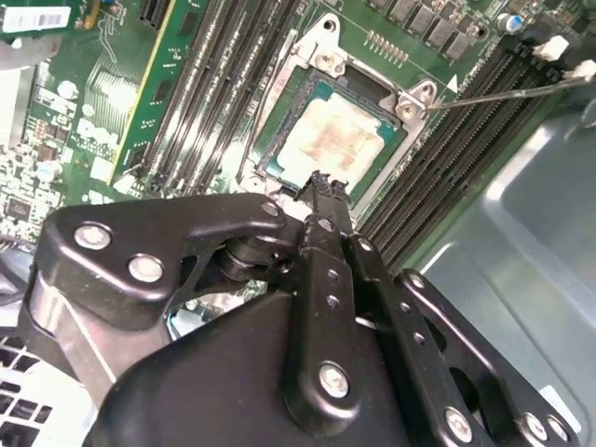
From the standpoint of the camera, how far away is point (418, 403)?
68mm

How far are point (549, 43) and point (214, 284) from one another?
0.538ft

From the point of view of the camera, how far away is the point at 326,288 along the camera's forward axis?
0.085 m

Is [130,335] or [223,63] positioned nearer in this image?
[130,335]

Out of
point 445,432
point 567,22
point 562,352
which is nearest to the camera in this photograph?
point 445,432

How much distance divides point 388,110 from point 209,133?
8.9 cm

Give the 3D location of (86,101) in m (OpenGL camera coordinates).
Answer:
(-0.100, 0.058, -0.174)

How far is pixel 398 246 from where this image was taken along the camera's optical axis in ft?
0.729

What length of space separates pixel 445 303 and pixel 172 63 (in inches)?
5.45

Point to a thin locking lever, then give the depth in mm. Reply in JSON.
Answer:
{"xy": [519, 93], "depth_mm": 132}

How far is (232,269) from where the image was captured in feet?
0.350

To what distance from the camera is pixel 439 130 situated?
0.615 feet

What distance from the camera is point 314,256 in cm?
9.6

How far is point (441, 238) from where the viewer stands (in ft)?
0.721

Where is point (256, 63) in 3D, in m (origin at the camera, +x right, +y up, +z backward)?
(-0.018, 0.072, -0.167)

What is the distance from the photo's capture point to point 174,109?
17.5 centimetres

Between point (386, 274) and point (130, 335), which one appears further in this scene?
point (386, 274)

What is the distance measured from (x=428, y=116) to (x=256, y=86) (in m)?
0.086
